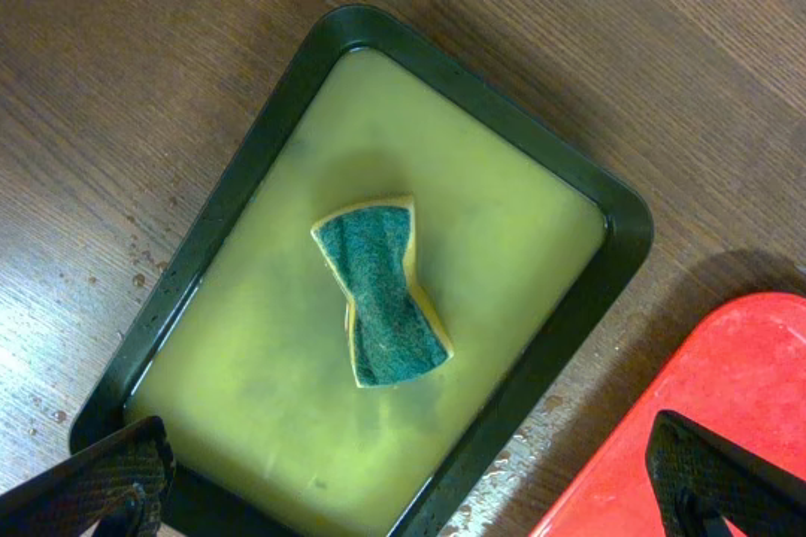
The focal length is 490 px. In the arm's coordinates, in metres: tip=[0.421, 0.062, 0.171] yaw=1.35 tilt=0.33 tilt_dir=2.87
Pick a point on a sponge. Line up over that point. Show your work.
Sponge: pixel (400, 345)
Where the gripper would land: (407, 300)
Offset right in the picture: about -0.003 m
Offset up in the picture: about -0.023 m
Picture right, in the arm's axes = (cos(yaw), sin(yaw)) = (cos(1.35), sin(1.35)) = (0.219, 0.976)
Picture up, in the arm's axes = (-sin(yaw), cos(yaw)) = (-0.976, 0.219)
Move = offset right * picture right + offset up * picture up = -0.003 * (0.219, 0.976) + (-0.023) * (-0.976, 0.219) = (0.022, -0.008) m
New position = tip + move = (0.421, 0.062) + (0.022, -0.008) = (0.443, 0.054) m
Length of the move = sqrt(0.022^2 + (-0.008)^2) = 0.023 m
Lined up already (within 0.02 m)? 0.023 >= 0.02, so no
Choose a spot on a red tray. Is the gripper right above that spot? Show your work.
Red tray: pixel (775, 378)
Where the gripper would land: (407, 300)
Offset right in the picture: about 0.218 m
Offset up in the picture: about -0.052 m
Picture right, in the arm's axes = (cos(yaw), sin(yaw)) = (cos(1.35), sin(1.35)) = (0.219, 0.976)
Picture up, in the arm's axes = (-sin(yaw), cos(yaw)) = (-0.976, 0.219)
Move = offset right * picture right + offset up * picture up = 0.218 * (0.219, 0.976) + (-0.052) * (-0.976, 0.219) = (0.098, 0.201) m
New position = tip + move = (0.421, 0.062) + (0.098, 0.201) = (0.519, 0.263) m
Length of the move = sqrt(0.098^2 + 0.201^2) = 0.224 m
Lined up (within 0.02 m)? 0.224 >= 0.02, so no
